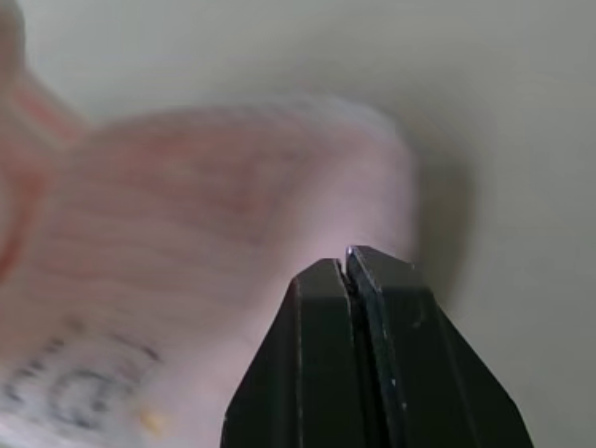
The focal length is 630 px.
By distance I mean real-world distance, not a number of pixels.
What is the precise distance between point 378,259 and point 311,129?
0.096 m

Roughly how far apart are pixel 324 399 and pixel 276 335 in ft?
0.041

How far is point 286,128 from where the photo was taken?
0.591 ft

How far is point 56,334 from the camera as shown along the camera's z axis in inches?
6.21

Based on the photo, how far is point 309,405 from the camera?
0.205ft

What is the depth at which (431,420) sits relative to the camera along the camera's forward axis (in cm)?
6.2

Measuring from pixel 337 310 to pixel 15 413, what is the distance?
11.0cm

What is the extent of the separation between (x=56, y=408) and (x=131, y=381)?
20 millimetres

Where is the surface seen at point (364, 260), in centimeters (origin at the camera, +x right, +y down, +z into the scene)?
(0.9, 0.5, 8.6)

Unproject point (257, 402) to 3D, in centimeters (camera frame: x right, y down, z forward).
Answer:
(-0.4, 1.9, 6.6)

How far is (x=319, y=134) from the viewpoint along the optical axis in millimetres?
177

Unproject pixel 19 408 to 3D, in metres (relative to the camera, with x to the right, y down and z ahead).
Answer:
(-0.067, 0.044, 0.149)

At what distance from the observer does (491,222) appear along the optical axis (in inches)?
7.00

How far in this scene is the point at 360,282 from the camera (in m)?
0.082

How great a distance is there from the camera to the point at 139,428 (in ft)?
0.442

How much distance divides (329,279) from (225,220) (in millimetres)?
89

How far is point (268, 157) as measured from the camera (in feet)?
0.580
